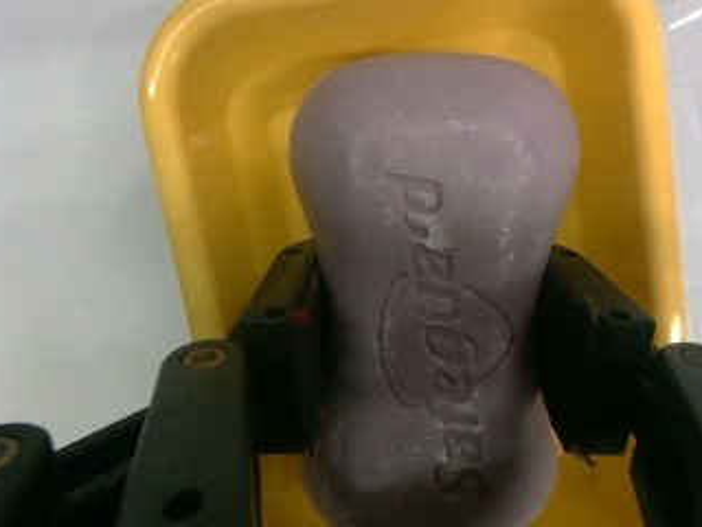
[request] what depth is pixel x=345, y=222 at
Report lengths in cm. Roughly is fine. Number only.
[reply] 7
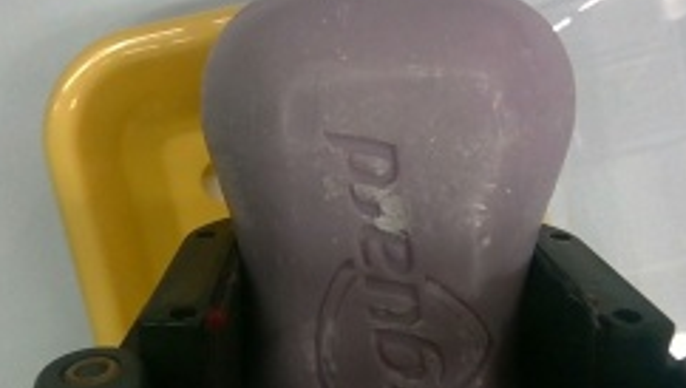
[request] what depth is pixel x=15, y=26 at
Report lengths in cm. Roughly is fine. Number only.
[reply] 15
